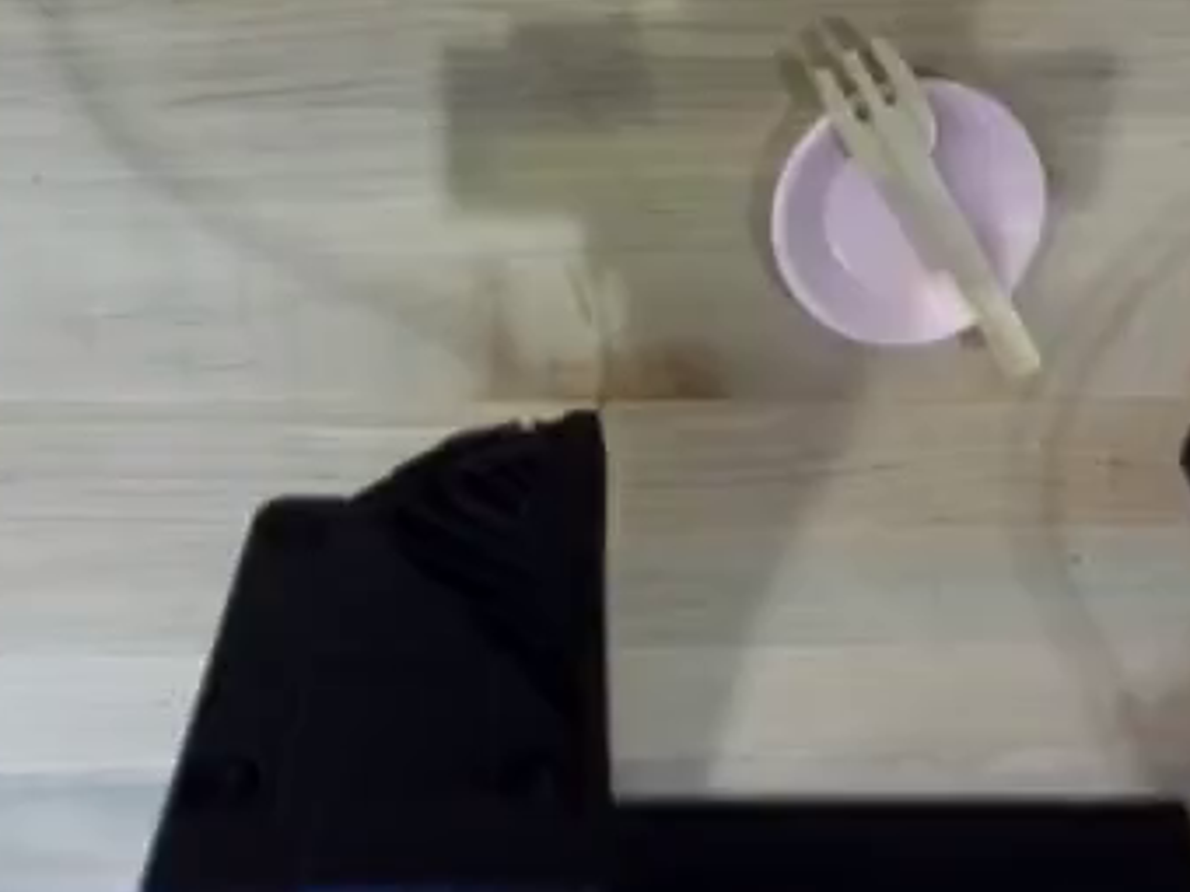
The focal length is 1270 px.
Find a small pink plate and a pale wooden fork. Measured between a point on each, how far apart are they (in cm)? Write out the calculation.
Small pink plate: pixel (848, 264), depth ≈ 37.9 cm
Pale wooden fork: pixel (873, 96), depth ≈ 34.8 cm
Gap in the image plane ≈ 4.4 cm
Depth gap = 37.9 - 34.8 = 3.1 cm
Distance = √(gap in the image plane² + depth gap²) = √(4.4² + 3.1²) = 5.4 cm
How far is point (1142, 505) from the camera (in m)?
0.420
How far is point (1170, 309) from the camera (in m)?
0.394
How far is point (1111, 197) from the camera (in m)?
0.379
